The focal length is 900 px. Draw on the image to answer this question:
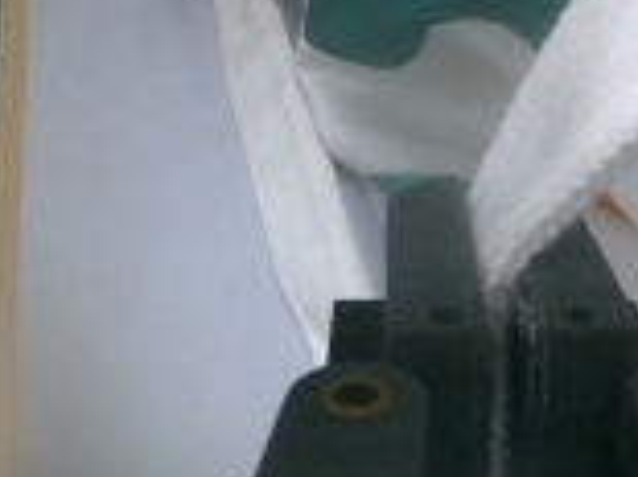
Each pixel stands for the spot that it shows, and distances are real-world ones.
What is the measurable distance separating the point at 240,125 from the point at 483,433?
0.187 meters

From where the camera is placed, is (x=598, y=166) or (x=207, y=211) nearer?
(x=598, y=166)

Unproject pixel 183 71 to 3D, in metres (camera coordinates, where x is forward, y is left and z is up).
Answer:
(0.279, 0.041, 0.052)

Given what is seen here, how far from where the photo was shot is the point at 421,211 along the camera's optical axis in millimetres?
101

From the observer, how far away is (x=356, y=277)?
0.701 feet

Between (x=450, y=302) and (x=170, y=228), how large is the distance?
0.175 m

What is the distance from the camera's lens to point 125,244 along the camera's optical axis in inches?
9.86

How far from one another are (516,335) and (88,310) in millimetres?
180

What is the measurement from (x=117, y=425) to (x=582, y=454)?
16.4 centimetres

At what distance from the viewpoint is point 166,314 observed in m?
0.235

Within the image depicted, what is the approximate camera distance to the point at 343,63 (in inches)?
9.05

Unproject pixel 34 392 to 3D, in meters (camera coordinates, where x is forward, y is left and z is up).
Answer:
(0.237, 0.072, -0.039)

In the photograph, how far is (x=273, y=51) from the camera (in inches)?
9.89

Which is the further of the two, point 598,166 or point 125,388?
point 125,388

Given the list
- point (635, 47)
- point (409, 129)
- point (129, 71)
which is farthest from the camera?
point (129, 71)

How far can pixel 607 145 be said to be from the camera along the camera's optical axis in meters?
0.077

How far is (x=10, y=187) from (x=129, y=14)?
70 millimetres

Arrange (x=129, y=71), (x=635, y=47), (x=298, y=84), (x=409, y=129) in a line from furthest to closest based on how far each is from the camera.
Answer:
1. (x=129, y=71)
2. (x=298, y=84)
3. (x=409, y=129)
4. (x=635, y=47)

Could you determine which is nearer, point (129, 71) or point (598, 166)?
point (598, 166)

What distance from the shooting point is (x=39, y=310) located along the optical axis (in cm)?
25.0

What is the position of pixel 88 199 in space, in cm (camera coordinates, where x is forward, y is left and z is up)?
(26.3, 6.5, 1.2)

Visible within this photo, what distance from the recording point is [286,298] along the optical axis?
22.5 centimetres

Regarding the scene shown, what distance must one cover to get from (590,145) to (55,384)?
0.187 m
